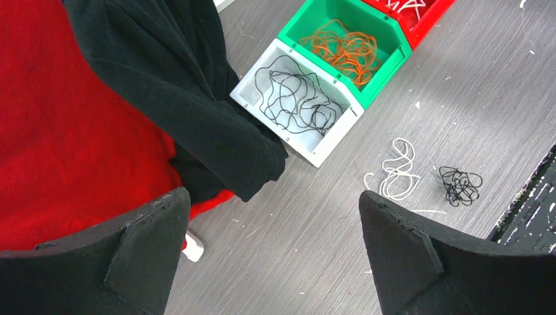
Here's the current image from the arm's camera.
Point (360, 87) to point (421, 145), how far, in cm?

13.7 cm

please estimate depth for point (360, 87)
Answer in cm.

48.2 cm

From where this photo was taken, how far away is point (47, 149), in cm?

26.4 cm

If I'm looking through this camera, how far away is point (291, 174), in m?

0.500 m

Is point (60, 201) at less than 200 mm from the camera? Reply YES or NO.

NO

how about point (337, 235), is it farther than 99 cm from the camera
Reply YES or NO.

NO

